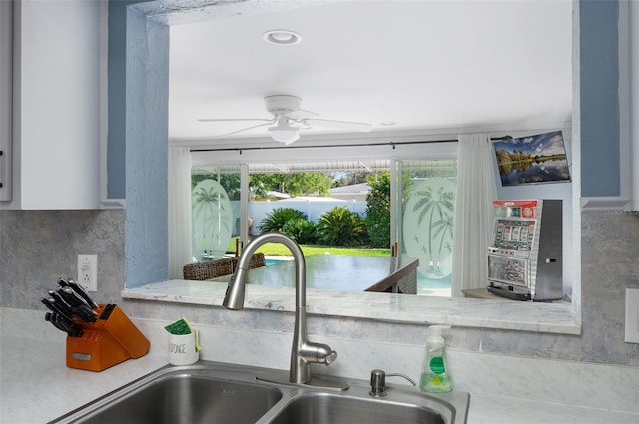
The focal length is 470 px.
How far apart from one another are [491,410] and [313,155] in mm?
5337

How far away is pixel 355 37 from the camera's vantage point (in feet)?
8.82

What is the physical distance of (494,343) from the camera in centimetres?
113

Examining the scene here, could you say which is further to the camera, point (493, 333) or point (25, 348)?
point (25, 348)

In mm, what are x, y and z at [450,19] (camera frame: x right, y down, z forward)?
(687, -1008, 2436)

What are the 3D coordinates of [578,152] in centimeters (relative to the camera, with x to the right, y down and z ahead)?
(61, -14, 109)

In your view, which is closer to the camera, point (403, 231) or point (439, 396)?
point (439, 396)

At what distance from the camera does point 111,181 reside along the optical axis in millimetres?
1478

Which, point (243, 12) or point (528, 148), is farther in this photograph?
point (528, 148)

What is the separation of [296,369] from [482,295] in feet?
9.35

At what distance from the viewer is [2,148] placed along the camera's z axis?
1.21 m

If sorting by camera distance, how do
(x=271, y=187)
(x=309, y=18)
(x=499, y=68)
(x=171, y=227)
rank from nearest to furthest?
1. (x=309, y=18)
2. (x=499, y=68)
3. (x=171, y=227)
4. (x=271, y=187)

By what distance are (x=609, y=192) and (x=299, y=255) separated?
727mm

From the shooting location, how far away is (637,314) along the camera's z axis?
1040 mm

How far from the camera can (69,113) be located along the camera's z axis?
1.37 m

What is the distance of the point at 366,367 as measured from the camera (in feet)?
3.99

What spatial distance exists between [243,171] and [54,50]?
5.24m

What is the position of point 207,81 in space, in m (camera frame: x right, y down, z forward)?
(-0.88, -1.03, 3.65)

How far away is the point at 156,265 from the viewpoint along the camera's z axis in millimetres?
1578

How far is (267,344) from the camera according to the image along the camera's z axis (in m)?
1.31

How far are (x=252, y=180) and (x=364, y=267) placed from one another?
8.82 meters

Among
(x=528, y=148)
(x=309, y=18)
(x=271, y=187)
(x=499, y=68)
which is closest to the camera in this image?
(x=309, y=18)

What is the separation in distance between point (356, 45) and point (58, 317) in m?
2.23
